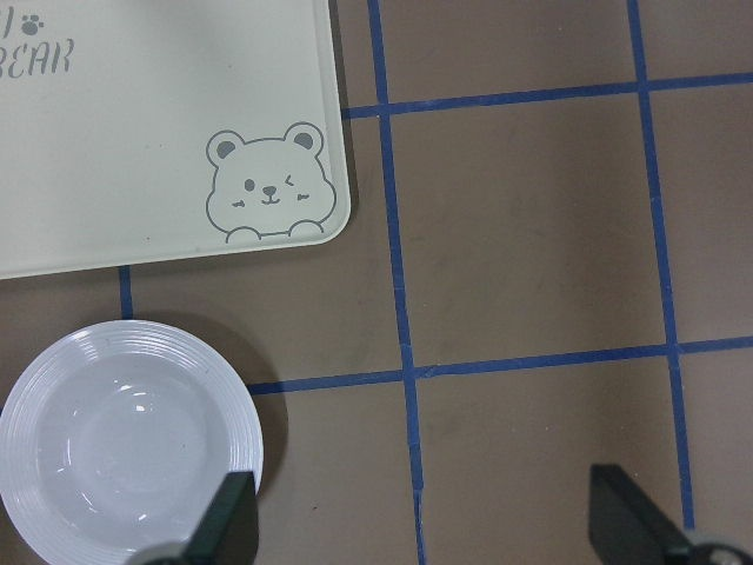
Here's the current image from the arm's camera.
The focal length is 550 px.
Which side should the gripper move toward to increase its distance from the round plate at <126, 423>?
right

Which direction should the gripper move sideways to give the tray at <171, 130> a wide berth?
right

Considering only up and down in the image, which one takes the gripper away from the tray at <171, 130>?
down

in the photo, does the tray at <171, 130> have to go down or up to get to the round plate at <126, 423>?
down

